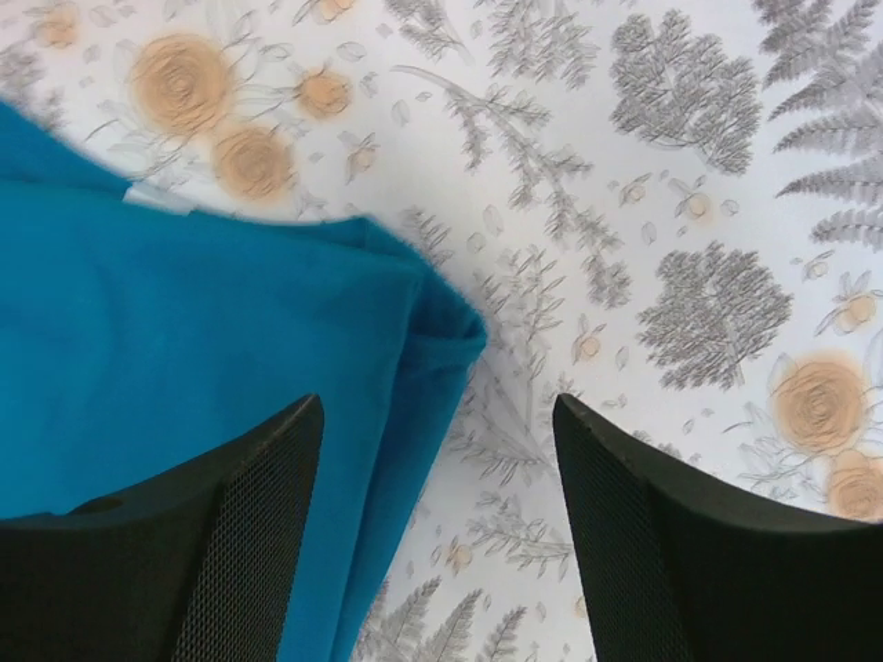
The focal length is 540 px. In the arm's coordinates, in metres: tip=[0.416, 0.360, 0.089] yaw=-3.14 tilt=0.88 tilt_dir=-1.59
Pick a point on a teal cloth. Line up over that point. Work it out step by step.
Teal cloth: at (157, 330)
Spot straight below the gripper: (434, 388)
Gap right in the image ~ -0.100 m
Gap up in the image ~ 0.021 m
Image right, in the arm's axes = (cos(yaw), sin(yaw)) = (cos(-3.14), sin(-3.14)) = (-1.000, -0.002)
Image up, in the arm's axes = (-sin(yaw), cos(yaw)) = (0.002, -1.000)
Move = gap right * image right + gap up * image up = -0.100 * (-1.000, -0.002) + 0.021 * (0.002, -1.000) = (0.100, -0.021) m
Target = tip + move = (0.416, 0.360) + (0.100, -0.021) = (0.516, 0.339) m
Length of the move = sqrt(0.100**2 + (-0.021)**2) = 0.102 m
Lined up to begin with (within 0.02 m)? 0.102 >= 0.02, so no
